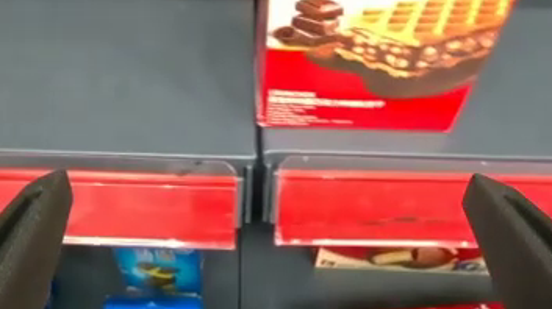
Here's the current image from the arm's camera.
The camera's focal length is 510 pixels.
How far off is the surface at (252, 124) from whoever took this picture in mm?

255 mm

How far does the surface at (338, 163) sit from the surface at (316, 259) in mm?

392 mm

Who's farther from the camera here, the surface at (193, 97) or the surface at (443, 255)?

The surface at (443, 255)

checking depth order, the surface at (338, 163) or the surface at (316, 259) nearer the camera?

The surface at (338, 163)

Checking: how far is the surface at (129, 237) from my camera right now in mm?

241 mm

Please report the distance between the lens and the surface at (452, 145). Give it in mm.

250 mm

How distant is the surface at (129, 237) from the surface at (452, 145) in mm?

161 mm

